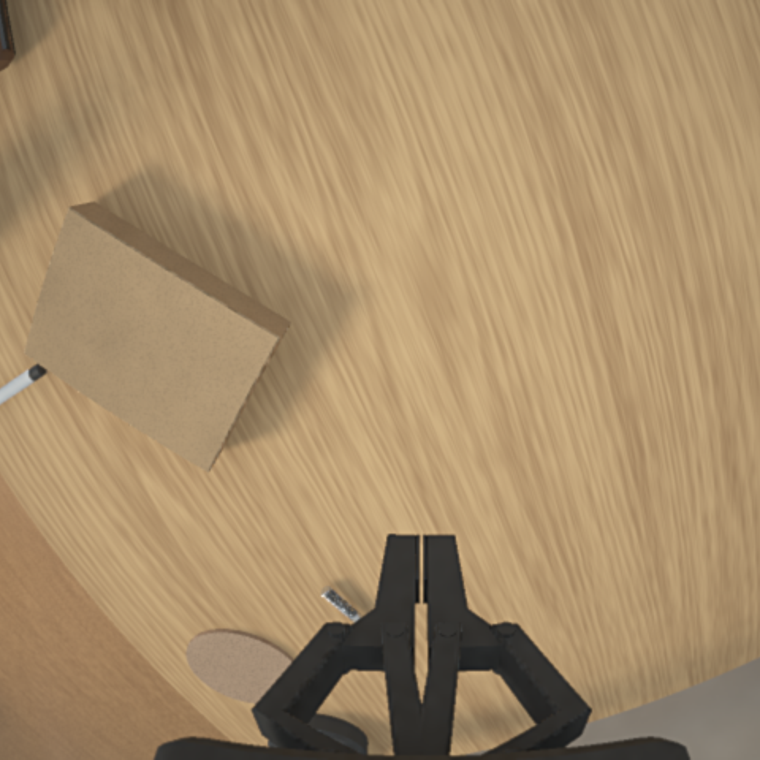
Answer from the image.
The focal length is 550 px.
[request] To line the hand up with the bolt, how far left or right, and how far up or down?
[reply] left by 2.2 inches, down by 5.9 inches
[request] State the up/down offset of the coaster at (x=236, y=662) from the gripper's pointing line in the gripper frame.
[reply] down by 9.0 inches
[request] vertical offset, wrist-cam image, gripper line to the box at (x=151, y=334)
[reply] up by 1.6 inches
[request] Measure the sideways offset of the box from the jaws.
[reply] left by 5.2 inches
